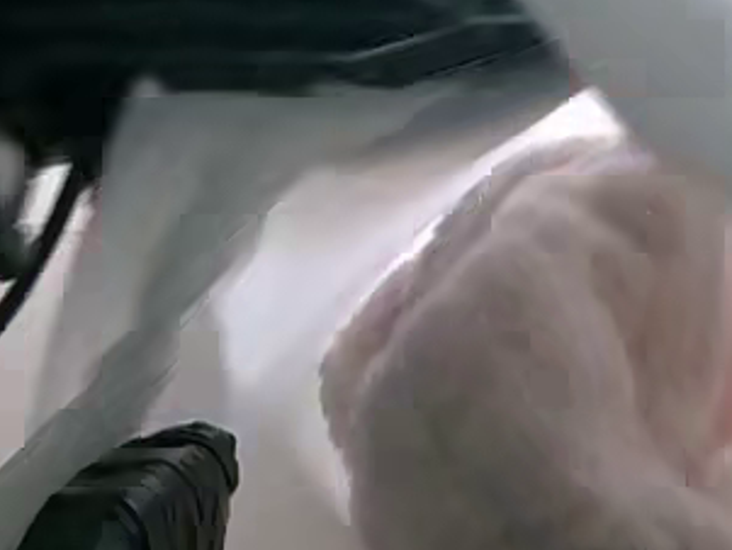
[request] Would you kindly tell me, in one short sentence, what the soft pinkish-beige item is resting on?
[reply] The soft pinkish-beige item is on a pale surface.
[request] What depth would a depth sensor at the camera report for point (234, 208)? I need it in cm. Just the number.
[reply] 9.7
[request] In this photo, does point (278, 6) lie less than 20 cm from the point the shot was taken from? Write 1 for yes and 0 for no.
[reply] 1
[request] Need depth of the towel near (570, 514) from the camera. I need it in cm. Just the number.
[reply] 11.6
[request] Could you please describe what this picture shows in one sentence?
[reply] A blurry close-up shows a soft, pinkish-beige, fabric-like object on a pale surface, with dark gripper parts at the top and lower left.
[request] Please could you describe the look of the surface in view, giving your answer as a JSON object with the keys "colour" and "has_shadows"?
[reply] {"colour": "whitish grey", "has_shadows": true}
